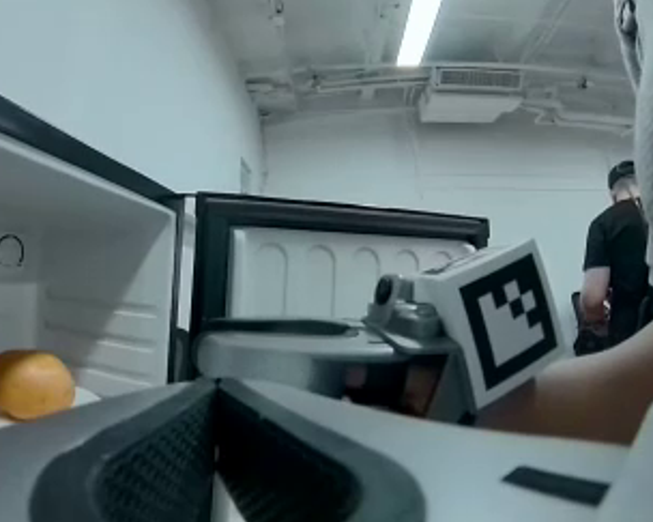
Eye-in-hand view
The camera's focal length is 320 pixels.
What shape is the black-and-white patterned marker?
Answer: Square
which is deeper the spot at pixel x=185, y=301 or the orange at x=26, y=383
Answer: the spot at pixel x=185, y=301
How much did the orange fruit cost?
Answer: The photo can't tell us what the fruit cost.
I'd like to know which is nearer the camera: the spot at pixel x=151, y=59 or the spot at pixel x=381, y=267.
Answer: the spot at pixel x=381, y=267
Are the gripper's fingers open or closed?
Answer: Closed, or very nearly
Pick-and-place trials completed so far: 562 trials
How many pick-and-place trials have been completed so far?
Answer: 562 trials
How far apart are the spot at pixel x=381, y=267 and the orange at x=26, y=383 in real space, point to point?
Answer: around 1.3 ft
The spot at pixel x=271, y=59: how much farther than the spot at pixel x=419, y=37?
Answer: around 1.6 ft
